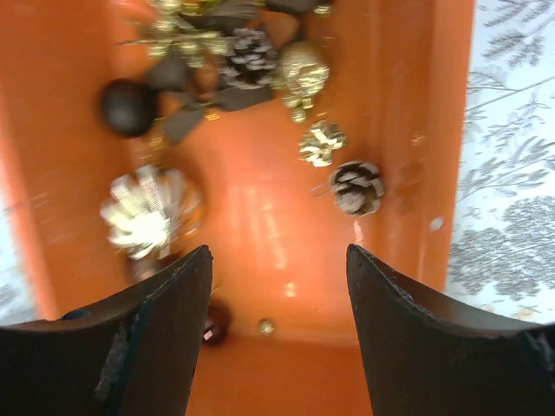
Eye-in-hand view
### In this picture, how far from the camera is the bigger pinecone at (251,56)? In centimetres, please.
Seen from the camera, the bigger pinecone at (251,56) lies at a depth of 23.5 centimetres.

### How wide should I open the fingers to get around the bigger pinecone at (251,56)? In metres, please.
Measured across, the bigger pinecone at (251,56) comes to 0.036 metres.

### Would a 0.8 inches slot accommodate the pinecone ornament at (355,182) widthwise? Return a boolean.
False

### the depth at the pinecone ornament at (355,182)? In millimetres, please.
In camera coordinates, the pinecone ornament at (355,182) has a depth of 242 millimetres.

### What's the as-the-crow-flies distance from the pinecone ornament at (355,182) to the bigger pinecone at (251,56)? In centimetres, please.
In the real scene, the pinecone ornament at (355,182) and the bigger pinecone at (251,56) are separated by 11.4 centimetres, point to point.

